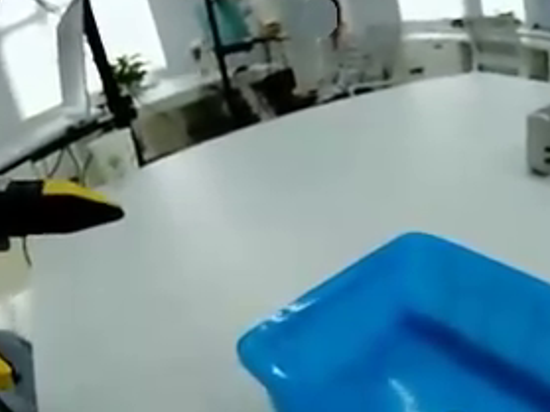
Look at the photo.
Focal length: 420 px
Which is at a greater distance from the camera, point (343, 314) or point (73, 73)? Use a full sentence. Of point (343, 314) and point (73, 73), the camera is farther from point (73, 73).
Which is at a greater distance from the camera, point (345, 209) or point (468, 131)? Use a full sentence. Of point (345, 209) and point (468, 131), the camera is farther from point (468, 131).
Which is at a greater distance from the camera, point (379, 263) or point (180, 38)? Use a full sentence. Of point (379, 263) and point (180, 38), the camera is farther from point (180, 38).
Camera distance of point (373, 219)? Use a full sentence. The camera is separated from point (373, 219) by 35.2cm.
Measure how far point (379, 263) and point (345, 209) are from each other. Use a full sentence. From point (379, 263) to point (345, 209) it is 17.7cm.
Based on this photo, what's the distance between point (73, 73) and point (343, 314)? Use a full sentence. Going straight from point (73, 73) to point (343, 314) covers 76.3cm.
